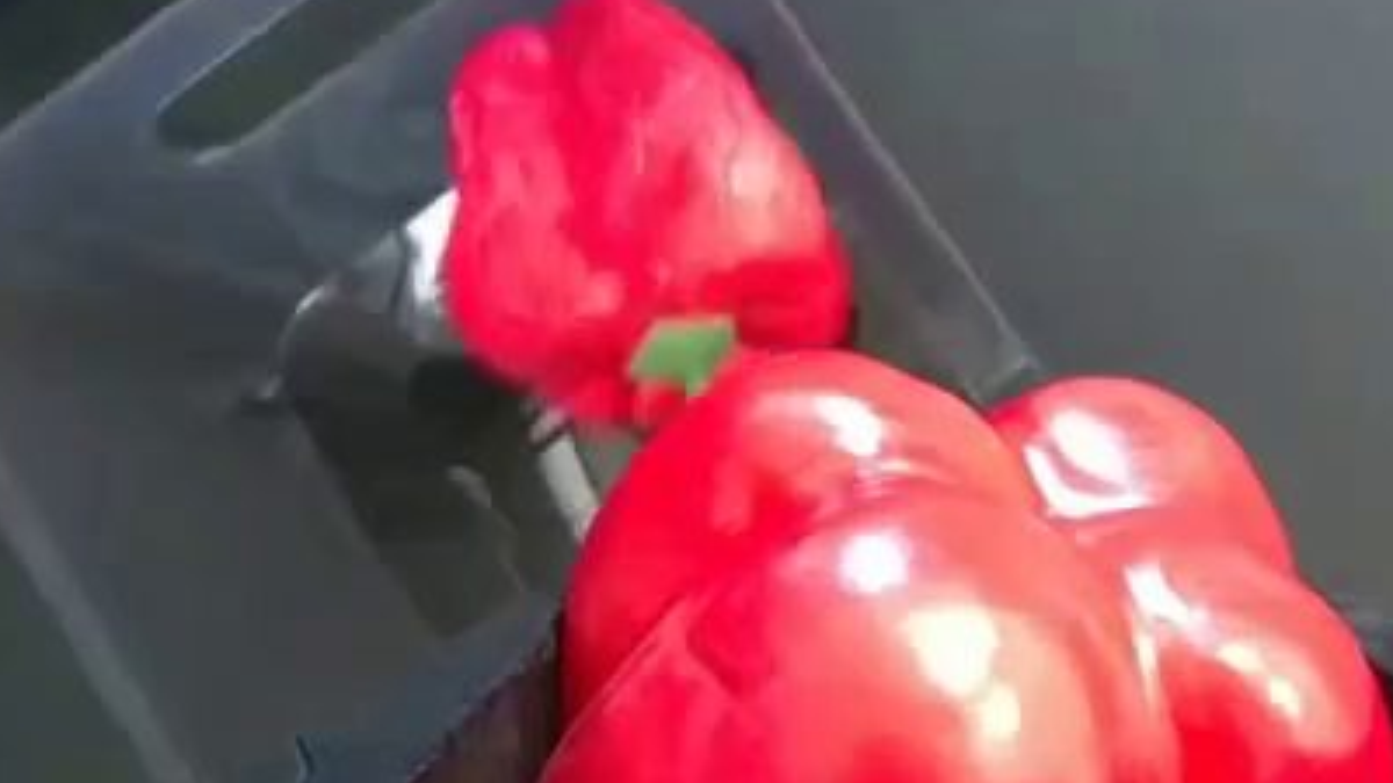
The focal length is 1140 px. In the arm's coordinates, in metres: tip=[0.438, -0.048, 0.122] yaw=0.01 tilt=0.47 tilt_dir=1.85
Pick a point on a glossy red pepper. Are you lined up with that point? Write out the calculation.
Glossy red pepper: at (942, 749)
Where the gripper would land: (955, 661)
Gap right in the image ≈ 0.001 m
Gap up in the image ≈ -0.002 m
Image right, in the arm's axes = (cos(yaw), sin(yaw)) = (cos(0.01), sin(0.01)) = (1.000, 0.010)
Image up, in the arm's axes = (-sin(yaw), cos(yaw)) = (-0.010, 1.000)
Move = gap right · image right + gap up · image up = 0.001 · (1.000, 0.010) + (-0.002) · (-0.010, 1.000) = (0.001, -0.002) m
Target = tip + move = (0.438, -0.048) + (0.001, -0.002) = (0.439, -0.050) m
Distance to move = √(0.001² + (-0.002)²) = 0.002 m
Lined up (within 0.02 m)? 0.002 < 0.02, so yes
